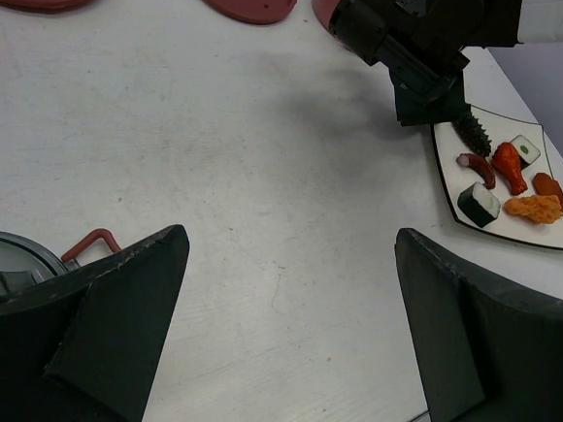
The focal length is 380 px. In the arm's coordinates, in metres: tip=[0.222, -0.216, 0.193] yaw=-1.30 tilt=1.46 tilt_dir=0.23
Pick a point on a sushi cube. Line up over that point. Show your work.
Sushi cube: at (478, 203)
Going straight down, the gripper lands at: (199, 331)
Offset right in the picture: about 0.276 m
Offset up in the picture: about 0.155 m
Picture right, in the arm's axes = (cos(yaw), sin(yaw)) = (cos(-1.30), sin(-1.30)) = (0.267, -0.964)
Picture up, in the arm's axes = (-sin(yaw), cos(yaw)) = (0.964, 0.267)
Move = offset right * picture right + offset up * picture up = 0.276 * (0.267, -0.964) + 0.155 * (0.964, 0.267) = (0.223, -0.225) m
Target = tip + move = (0.222, -0.216) + (0.223, -0.225) = (0.445, -0.441) m
Length of the move = sqrt(0.223^2 + (-0.225)^2) = 0.317 m
Lined up to begin with (within 0.02 m)? 0.317 >= 0.02, so no
